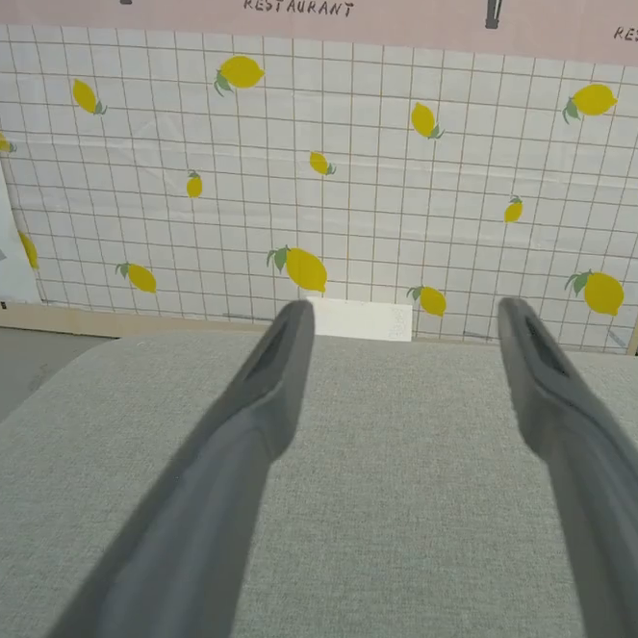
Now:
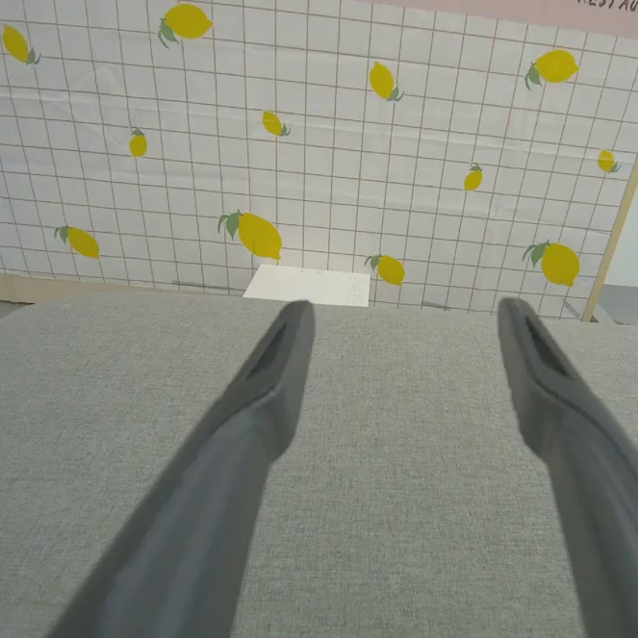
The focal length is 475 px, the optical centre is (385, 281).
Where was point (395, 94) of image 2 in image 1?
[435, 132]
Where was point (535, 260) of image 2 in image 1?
[577, 289]
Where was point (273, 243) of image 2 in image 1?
[319, 277]
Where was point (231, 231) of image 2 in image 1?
[279, 265]
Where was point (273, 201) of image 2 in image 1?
[319, 236]
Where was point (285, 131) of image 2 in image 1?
[331, 170]
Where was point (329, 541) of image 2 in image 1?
[399, 572]
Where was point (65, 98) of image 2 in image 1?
[129, 145]
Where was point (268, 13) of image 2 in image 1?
[316, 62]
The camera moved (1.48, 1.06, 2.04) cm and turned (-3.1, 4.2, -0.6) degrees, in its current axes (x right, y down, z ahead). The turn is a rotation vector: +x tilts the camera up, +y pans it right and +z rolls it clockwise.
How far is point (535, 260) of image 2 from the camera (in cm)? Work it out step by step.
Match in image 1: (577, 289)
Lens distortion: small
Without the rotation = (577, 289) rotated by (3.1, -4.2, 0.6) degrees = (538, 265)
Parallax in y = 265 - 260 = 5 px, too small to triangulate
Estimated depth ≈ 94.8 cm
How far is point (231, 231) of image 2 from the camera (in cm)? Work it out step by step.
Match in image 1: (279, 265)
Lens distortion: small
Without the rotation = (279, 265) rotated by (3.1, -4.2, 0.6) degrees = (242, 237)
Parallax in x = 242 - 231 = 11 px
Pixels from centre = 242 - 385 = -143 px
Depth = (focal length * move right - pixels from centre * move ahead) / parallax = (475 * 1.48 - (-143) * 2.04) / 11 = (703 - (-291.72)) / 11 = 994.72 / 11 = 90.4 cm
